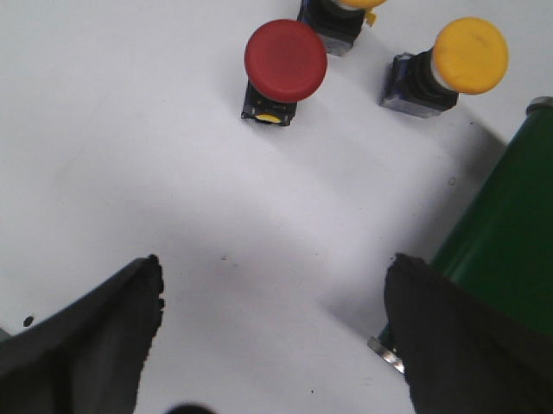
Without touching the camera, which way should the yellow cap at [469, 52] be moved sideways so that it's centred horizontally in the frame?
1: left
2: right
1
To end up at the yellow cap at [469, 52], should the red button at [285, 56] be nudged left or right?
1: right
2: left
1
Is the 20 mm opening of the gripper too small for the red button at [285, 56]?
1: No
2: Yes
2
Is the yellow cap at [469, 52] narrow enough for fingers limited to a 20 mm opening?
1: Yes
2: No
2
